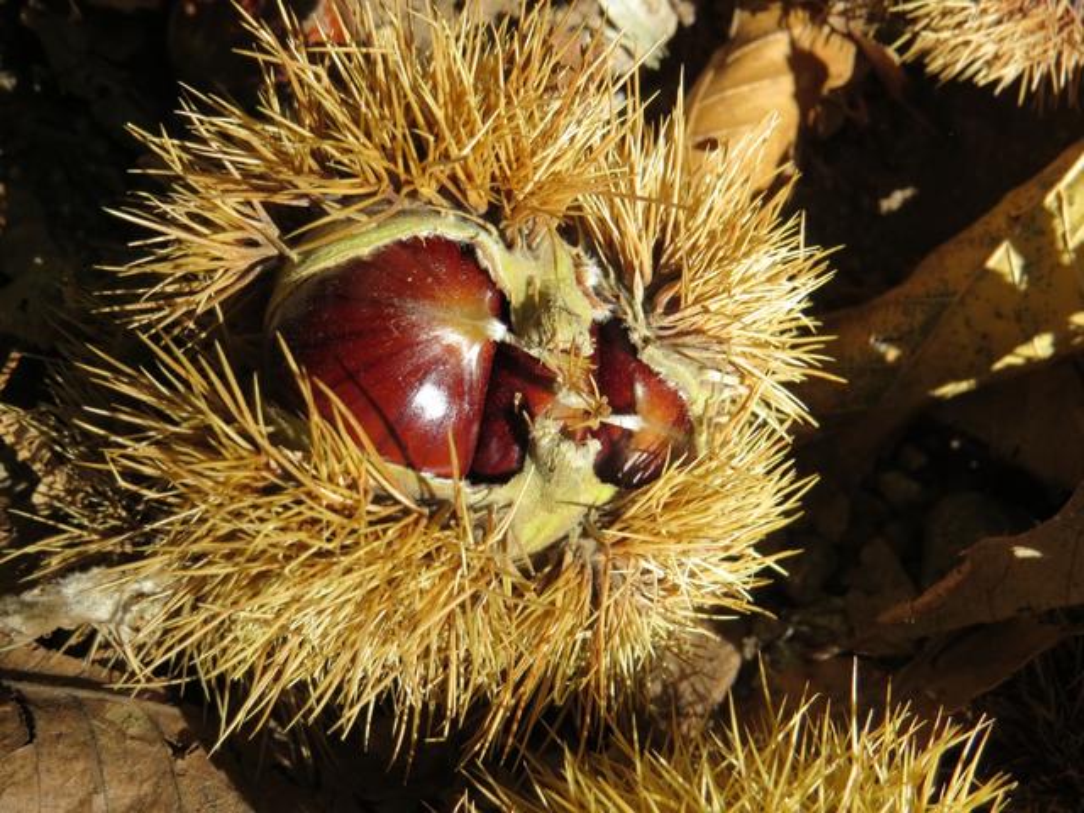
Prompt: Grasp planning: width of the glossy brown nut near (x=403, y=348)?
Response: I'd put it at 2.7 centimetres.

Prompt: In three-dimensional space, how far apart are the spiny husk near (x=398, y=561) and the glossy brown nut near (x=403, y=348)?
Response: They're about 2.4 centimetres apart.

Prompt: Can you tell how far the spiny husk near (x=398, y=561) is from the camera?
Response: The depth is 18.3 centimetres.

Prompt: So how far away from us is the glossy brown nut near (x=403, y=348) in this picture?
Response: That's 18.7 centimetres.

